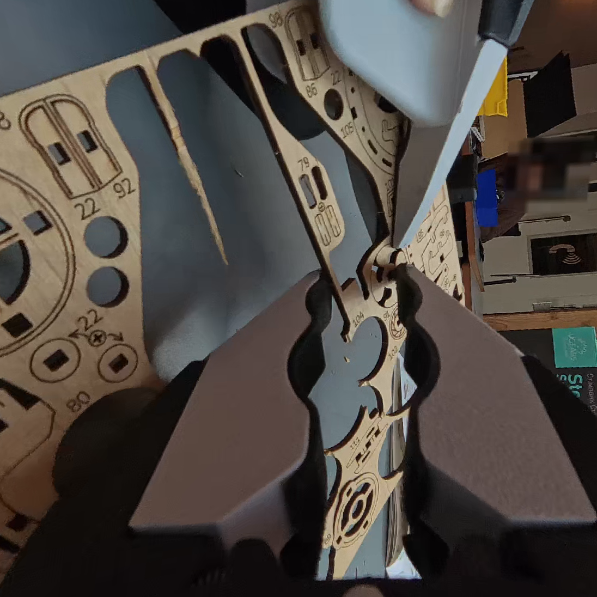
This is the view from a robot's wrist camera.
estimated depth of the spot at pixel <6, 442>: 8.6 cm
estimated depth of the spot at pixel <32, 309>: 9.0 cm
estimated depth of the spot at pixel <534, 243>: 437.4 cm
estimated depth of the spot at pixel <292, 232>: 19.6 cm
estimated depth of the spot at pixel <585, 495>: 5.9 cm
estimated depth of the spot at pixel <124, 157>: 10.1 cm
